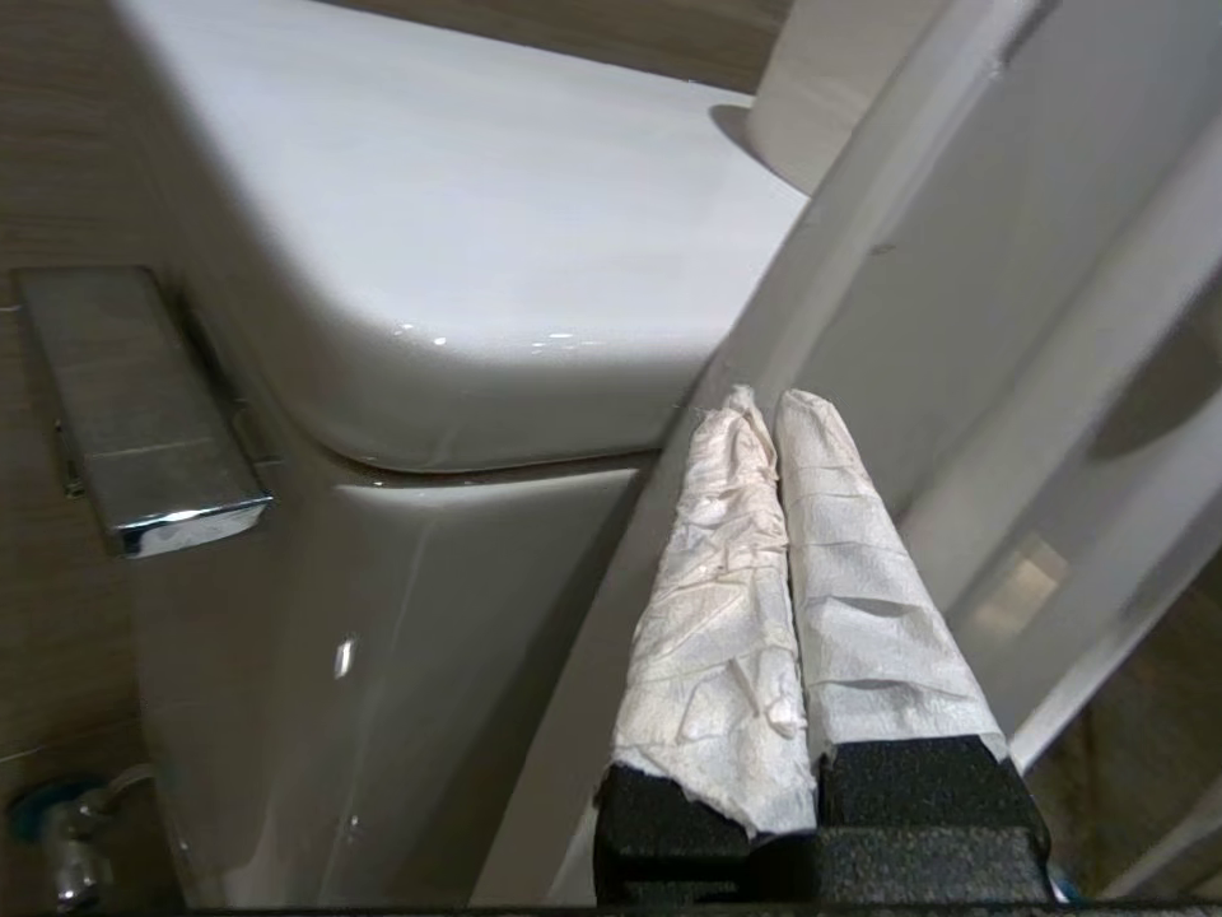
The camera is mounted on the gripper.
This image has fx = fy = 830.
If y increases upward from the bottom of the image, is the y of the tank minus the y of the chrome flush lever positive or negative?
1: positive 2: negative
1
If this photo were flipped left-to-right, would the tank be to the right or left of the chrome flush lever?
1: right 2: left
2
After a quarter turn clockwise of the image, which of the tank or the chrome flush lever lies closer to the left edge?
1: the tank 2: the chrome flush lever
2
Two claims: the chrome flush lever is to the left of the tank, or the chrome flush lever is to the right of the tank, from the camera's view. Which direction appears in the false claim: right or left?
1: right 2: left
1
